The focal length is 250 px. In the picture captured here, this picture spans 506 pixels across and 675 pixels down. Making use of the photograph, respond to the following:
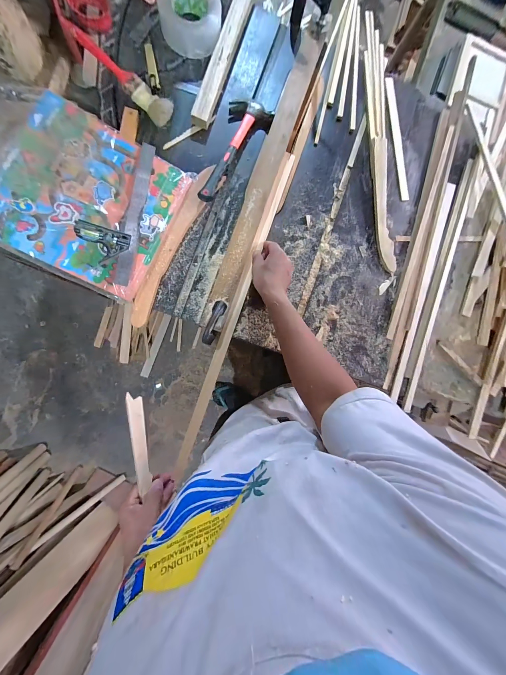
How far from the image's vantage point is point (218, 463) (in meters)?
0.368

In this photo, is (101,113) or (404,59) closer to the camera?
(101,113)

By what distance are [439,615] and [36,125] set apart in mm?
817

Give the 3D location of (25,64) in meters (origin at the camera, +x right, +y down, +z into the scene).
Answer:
(-0.425, -0.511, 0.472)

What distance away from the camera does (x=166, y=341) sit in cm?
136.6

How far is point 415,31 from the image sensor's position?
112.9 cm

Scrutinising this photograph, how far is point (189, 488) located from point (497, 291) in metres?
0.830

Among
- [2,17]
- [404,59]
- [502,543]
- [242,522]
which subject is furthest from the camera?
[404,59]

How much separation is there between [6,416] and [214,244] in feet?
4.937

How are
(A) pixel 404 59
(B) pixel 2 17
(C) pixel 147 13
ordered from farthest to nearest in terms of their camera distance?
(A) pixel 404 59 → (C) pixel 147 13 → (B) pixel 2 17

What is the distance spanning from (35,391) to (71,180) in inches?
50.20

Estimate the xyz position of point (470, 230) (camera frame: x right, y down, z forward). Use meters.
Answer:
(0.579, -0.283, 0.671)

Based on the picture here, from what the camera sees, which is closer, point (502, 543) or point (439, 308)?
point (502, 543)

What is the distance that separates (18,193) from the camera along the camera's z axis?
1.549 feet

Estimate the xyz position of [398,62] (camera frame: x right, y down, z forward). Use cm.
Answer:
(70.6, -133.7, 122.9)

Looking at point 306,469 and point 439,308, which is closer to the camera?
point 306,469

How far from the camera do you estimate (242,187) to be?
0.583 meters

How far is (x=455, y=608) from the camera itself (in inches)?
5.60

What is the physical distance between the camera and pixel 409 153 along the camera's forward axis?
0.642 meters

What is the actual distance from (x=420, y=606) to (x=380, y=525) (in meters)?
0.044

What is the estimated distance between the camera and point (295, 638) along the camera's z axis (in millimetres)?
148

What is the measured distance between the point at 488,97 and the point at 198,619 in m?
1.396

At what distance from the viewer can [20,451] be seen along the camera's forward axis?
4.226 feet
